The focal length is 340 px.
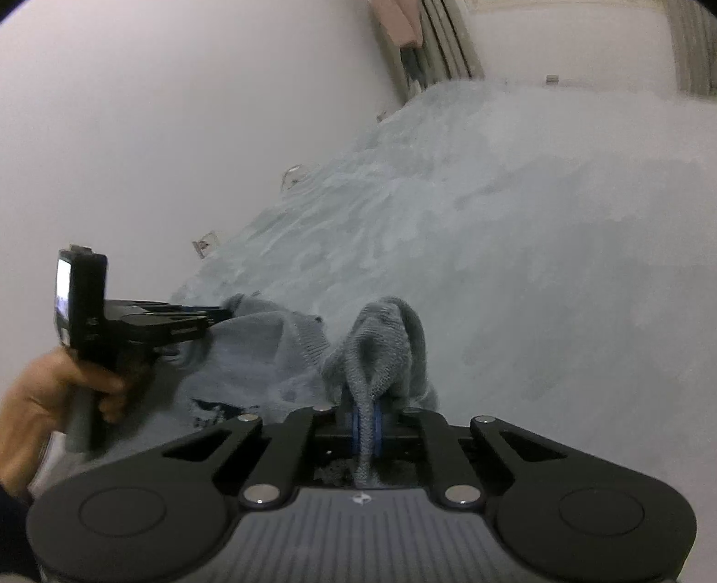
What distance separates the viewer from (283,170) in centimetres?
140.3

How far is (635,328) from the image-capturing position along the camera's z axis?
205 millimetres

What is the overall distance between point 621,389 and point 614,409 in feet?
0.06

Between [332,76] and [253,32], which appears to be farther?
[332,76]

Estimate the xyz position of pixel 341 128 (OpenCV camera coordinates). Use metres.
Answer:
(-0.083, -0.799, 1.589)

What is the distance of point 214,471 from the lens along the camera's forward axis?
60mm

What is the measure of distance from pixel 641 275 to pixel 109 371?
49.7 cm

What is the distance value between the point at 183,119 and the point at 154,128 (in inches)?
4.53

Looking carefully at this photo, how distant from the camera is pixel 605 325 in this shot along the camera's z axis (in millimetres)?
219

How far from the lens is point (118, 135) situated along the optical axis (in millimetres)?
872

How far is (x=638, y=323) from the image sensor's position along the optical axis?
0.21 m

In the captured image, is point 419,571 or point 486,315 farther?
point 486,315

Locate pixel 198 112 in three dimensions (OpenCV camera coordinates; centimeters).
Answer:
(-58.6, -67.1, 107.5)

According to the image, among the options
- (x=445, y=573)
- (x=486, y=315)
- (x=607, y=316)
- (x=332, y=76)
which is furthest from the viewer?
(x=332, y=76)

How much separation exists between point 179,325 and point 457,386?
0.785 feet

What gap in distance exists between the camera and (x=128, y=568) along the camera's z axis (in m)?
0.03

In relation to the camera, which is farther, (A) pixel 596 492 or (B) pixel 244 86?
(B) pixel 244 86

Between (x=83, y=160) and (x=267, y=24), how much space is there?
3.244 feet

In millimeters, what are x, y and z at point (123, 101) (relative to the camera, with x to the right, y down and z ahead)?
(-785, -659, 853)

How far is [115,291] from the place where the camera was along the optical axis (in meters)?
0.95

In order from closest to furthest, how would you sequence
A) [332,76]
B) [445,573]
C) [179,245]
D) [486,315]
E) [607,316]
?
[445,573] → [607,316] → [486,315] → [179,245] → [332,76]

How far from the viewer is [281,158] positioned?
1.38 metres

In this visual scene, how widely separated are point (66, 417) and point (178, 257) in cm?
97.5
